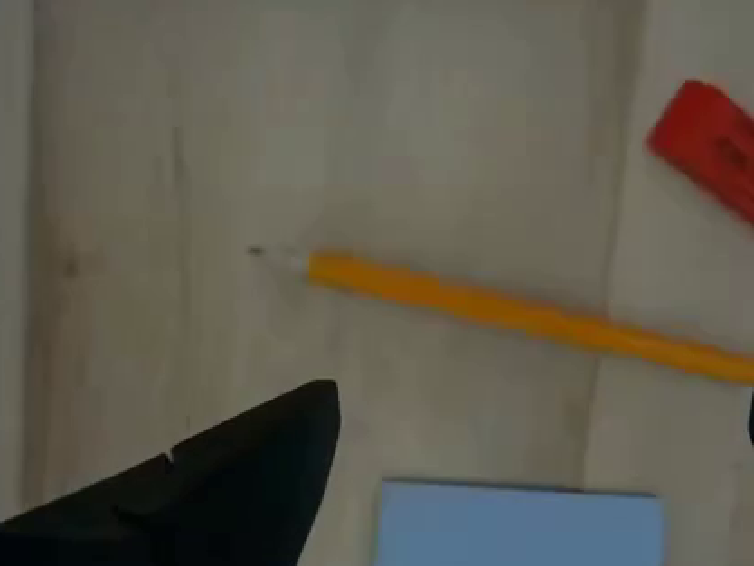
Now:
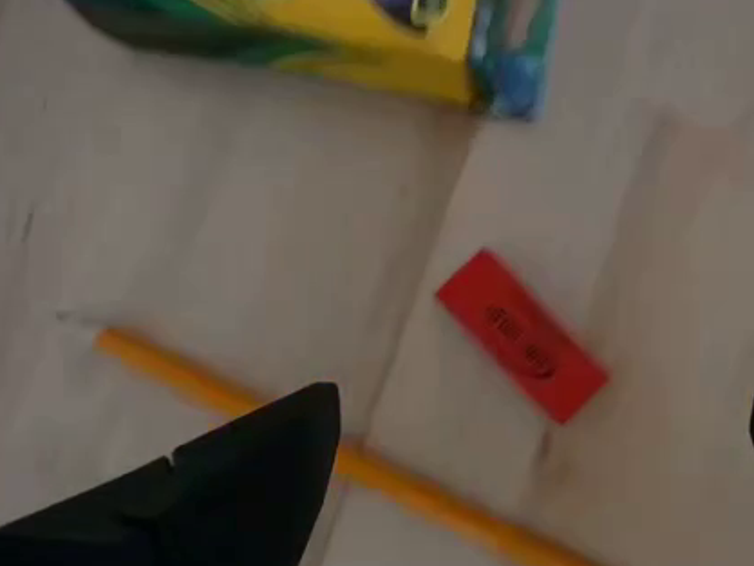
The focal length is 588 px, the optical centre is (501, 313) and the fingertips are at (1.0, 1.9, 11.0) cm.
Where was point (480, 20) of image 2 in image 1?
out of view
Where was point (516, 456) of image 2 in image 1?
out of view
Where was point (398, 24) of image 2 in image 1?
out of view
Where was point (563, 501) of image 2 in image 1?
out of view
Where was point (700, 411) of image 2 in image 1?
out of view
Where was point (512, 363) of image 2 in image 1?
[740, 195]
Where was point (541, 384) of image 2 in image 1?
out of view
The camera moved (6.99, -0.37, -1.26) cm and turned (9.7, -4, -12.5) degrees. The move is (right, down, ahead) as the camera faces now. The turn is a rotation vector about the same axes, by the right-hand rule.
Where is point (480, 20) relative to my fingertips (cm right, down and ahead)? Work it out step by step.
Match in image 1: out of view, so can't triangulate
Estimated depth ≈ 13.8 cm
Right of the camera = (x - centre x) · depth / focal length = (480 - 501) · 13.8 / 588 = -0.5 cm
Down from the camera = (y - centre y) · depth / focal length = (20 - 313) · 13.8 / 588 = -6.9 cm
From the fingertips = (right, down, depth) - fingertips = (-0.5, -6.9, 13.8) - (1.0, 1.9, 11.0) = (-1.5, -8.8, 2.8) cm
Between the fingers? no
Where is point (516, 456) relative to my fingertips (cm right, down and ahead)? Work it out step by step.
Match in image 1: out of view, so can't triangulate
Estimated depth ≈ 15.9 cm
Right of the camera = (x - centre x) · depth / focal length = (516 - 501) · 15.9 / 588 = 0.4 cm
Down from the camera = (y - centre y) · depth / focal length = (456 - 313) · 15.9 / 588 = 3.9 cm
From the fingertips = (right, down, depth) - fingertips = (0.4, 3.9, 15.9) - (1.0, 1.9, 11.0) = (-0.6, 2.0, 4.9) cm
Between the fingers? no
